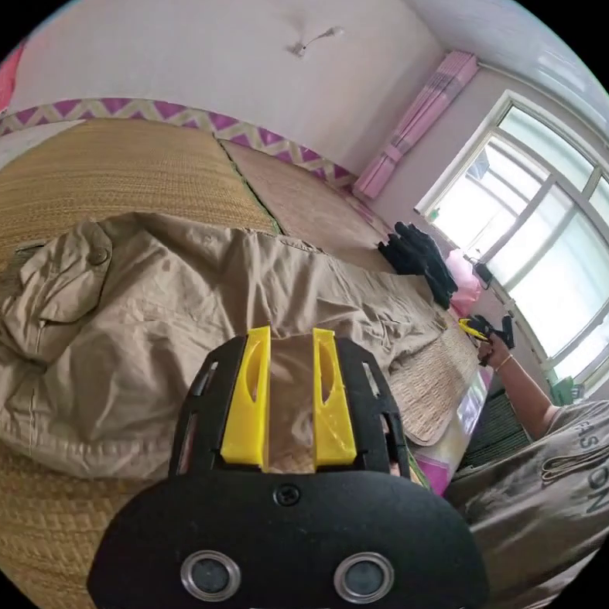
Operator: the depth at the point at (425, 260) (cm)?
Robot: 119.4 cm
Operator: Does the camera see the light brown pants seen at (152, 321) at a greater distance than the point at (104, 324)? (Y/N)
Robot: Y
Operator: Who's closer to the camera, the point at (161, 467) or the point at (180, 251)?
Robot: The point at (161, 467)
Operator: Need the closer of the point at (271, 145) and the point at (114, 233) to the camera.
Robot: The point at (114, 233)
